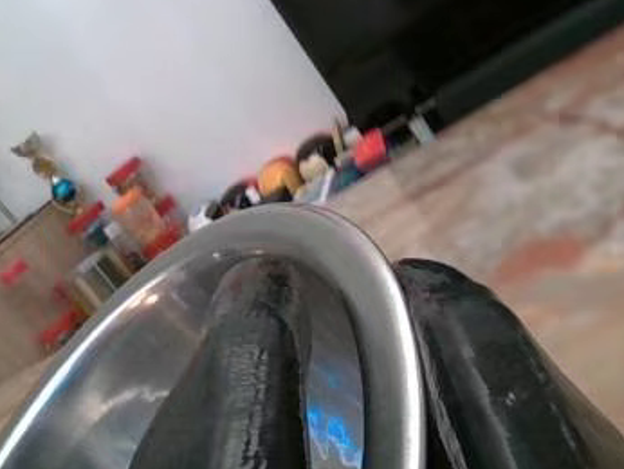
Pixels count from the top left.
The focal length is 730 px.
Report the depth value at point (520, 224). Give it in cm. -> 51.2 centimeters
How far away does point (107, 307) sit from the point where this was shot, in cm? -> 16.3 centimeters
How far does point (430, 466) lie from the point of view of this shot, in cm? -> 7.2 centimeters
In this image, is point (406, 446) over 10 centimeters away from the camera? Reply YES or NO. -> NO
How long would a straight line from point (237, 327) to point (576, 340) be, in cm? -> 32.3 centimeters
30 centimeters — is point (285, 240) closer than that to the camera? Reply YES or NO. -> YES
